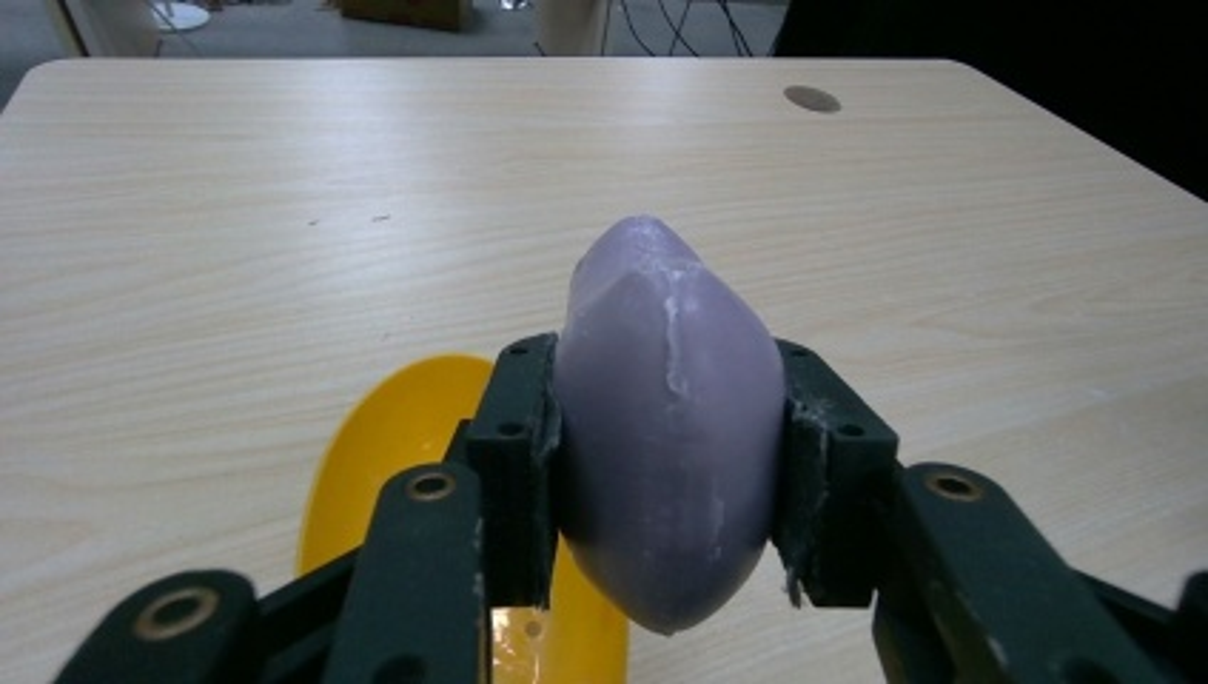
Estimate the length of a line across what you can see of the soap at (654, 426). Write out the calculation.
Actual size ≈ 2.9 cm
Endpoints: (565, 426), (779, 426)
Apparent size = 779 - 565 = 214 px
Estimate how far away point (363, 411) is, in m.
0.17
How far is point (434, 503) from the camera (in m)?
0.07
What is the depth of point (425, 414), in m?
0.19
